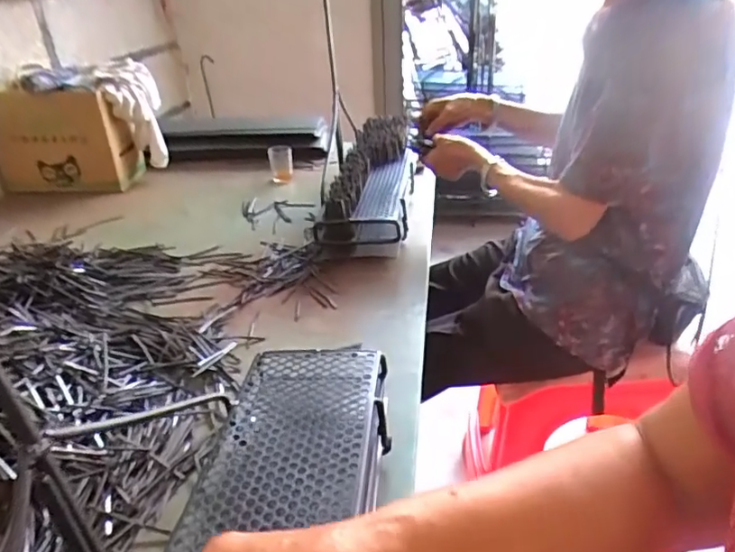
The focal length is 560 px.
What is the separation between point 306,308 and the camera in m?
0.89

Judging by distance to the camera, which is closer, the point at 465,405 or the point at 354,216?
the point at 354,216

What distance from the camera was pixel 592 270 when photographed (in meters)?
0.87

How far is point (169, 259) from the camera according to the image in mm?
1055

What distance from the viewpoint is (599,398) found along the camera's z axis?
963mm

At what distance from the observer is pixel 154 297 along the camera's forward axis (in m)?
0.94

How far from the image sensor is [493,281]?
1066 mm

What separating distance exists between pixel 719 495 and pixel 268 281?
2.428 ft

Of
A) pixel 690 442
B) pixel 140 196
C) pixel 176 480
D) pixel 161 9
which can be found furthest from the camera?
pixel 161 9

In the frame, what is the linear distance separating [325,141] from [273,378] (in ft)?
3.59

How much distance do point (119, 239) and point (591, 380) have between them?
982 millimetres

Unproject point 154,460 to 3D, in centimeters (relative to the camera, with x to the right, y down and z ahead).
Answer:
(-22.7, 19.7, 59.9)

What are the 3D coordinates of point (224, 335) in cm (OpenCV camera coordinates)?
(-20.7, 8.7, 81.0)

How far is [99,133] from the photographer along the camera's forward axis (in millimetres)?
1364

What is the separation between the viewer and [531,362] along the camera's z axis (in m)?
0.91

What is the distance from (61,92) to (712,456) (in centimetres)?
142.7

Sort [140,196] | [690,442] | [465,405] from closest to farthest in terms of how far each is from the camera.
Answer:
[690,442] → [140,196] → [465,405]

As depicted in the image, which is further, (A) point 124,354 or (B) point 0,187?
(B) point 0,187

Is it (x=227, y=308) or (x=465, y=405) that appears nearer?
(x=227, y=308)

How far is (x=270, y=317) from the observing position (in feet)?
2.87

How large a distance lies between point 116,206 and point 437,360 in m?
0.83

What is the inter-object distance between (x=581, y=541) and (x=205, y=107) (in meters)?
2.32

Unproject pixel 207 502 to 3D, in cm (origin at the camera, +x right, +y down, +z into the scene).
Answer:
(-16.1, 22.9, 56.5)
